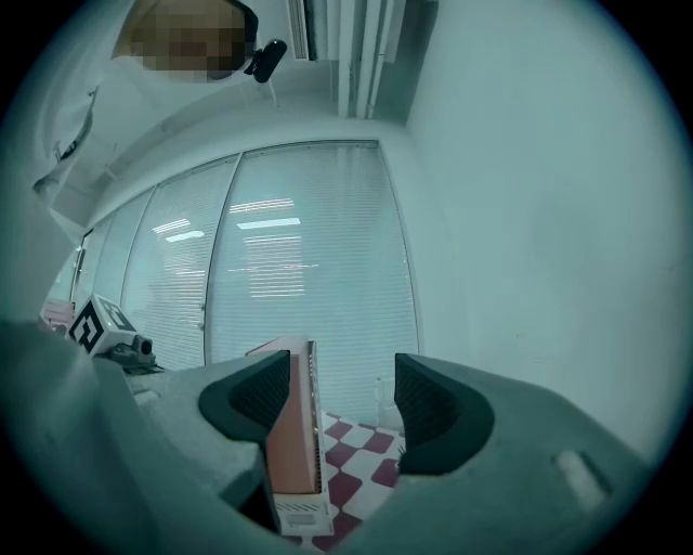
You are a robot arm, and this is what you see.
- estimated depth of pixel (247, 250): 0.803 metres.
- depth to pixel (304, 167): 0.967 metres.
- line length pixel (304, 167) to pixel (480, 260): 1.152 metres.
